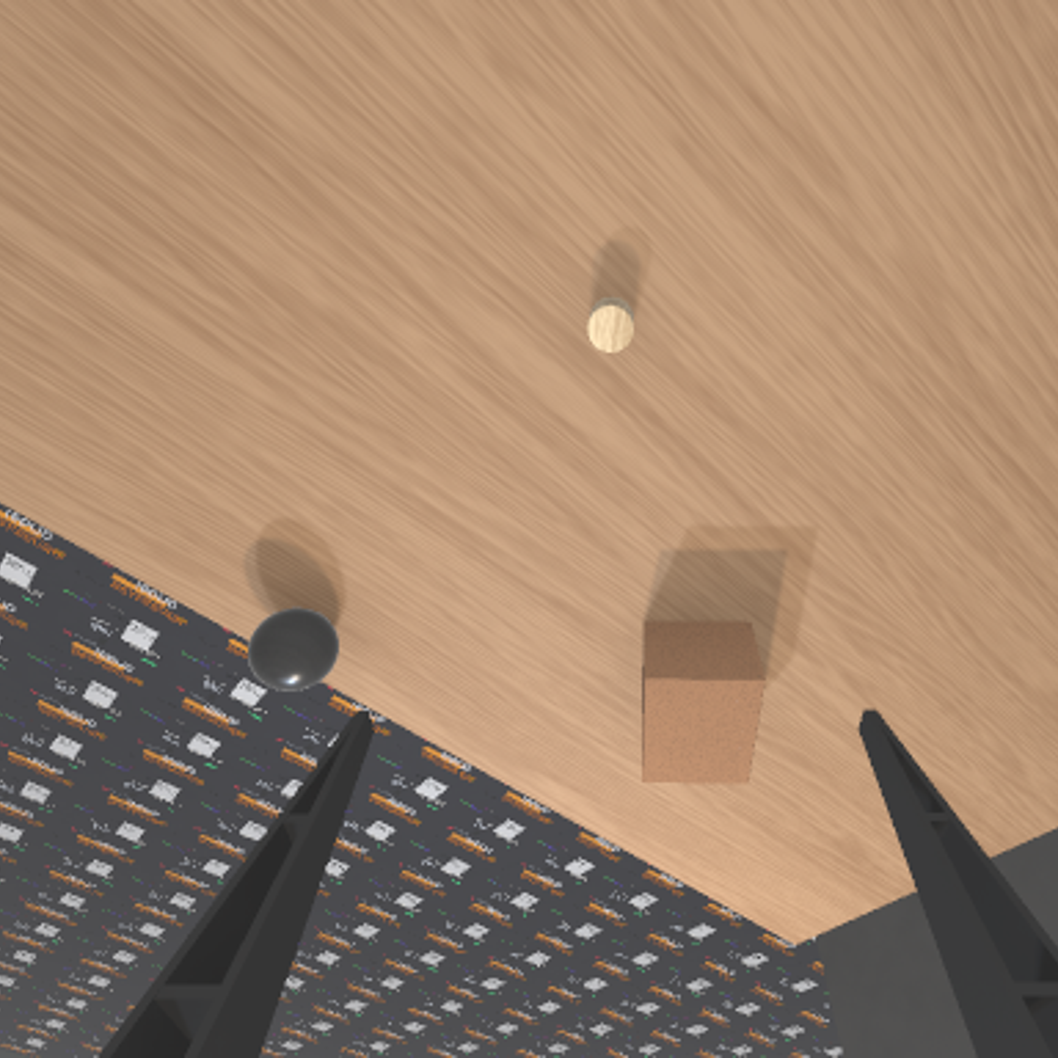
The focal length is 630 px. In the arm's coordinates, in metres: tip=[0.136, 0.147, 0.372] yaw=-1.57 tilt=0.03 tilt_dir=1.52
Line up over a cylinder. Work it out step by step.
Cylinder: pixel (610, 323)
Spot straight below the gripper: (627, 342)
Error right in the picture ≈ -0.010 m
Error up in the picture ≈ 0.012 m
Picture right, in the arm's axes = (cos(yaw), sin(yaw)) = (cos(-1.57), sin(-1.57)) = (0.001, -1.000)
Picture up, in the arm's axes = (-sin(yaw), cos(yaw)) = (1.000, 0.001)
Move = error right · picture right + error up · picture up = -0.010 · (0.001, -1.000) + 0.012 · (1.000, 0.001) = (0.012, 0.010) m
Target = tip + move = (0.136, 0.147) + (0.012, 0.010) = (0.148, 0.157) m
Distance to move = √(0.012² + 0.010²) = 0.016 m
Lined up before moving (within 0.02 m)? 0.016 < 0.02, so yes
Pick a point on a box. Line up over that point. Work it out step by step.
Box: pixel (701, 701)
Spot straight below the gripper: (627, 342)
Error right in the picture ≈ 0.059 m
Error up in the picture ≈ -0.262 m
Picture right, in the arm's axes = (cos(yaw), sin(yaw)) = (cos(-1.57), sin(-1.57)) = (0.001, -1.000)
Picture up, in the arm's axes = (-sin(yaw), cos(yaw)) = (1.000, 0.001)
Move = error right · picture right + error up · picture up = 0.059 · (0.001, -1.000) + (-0.262) · (1.000, 0.001) = (-0.262, -0.059) m
Target = tip + move = (0.136, 0.147) + (-0.262, -0.059) = (-0.126, 0.088) m
Distance to move = √((-0.262)² + (-0.059)²) = 0.269 m
Lined up before moving (within 0.02 m)? 0.269 ≥ 0.02, so no
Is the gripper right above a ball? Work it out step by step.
Ball: pixel (293, 648)
Spot straight below the gripper: (627, 342)
Error right in the picture ≈ -0.255 m
Error up in the picture ≈ -0.225 m
Picture right, in the arm's axes = (cos(yaw), sin(yaw)) = (cos(-1.57), sin(-1.57)) = (0.001, -1.000)
Picture up, in the arm's axes = (-sin(yaw), cos(yaw)) = (1.000, 0.001)
Move = error right · picture right + error up · picture up = -0.255 · (0.001, -1.000) + (-0.225) · (1.000, 0.001) = (-0.225, 0.255) m
Target = tip + move = (0.136, 0.147) + (-0.225, 0.255) = (-0.089, 0.402) m
Distance to move = √((-0.225)² + 0.255²) = 0.340 m
Lined up (within 0.02 m)? 0.340 ≥ 0.02, so no
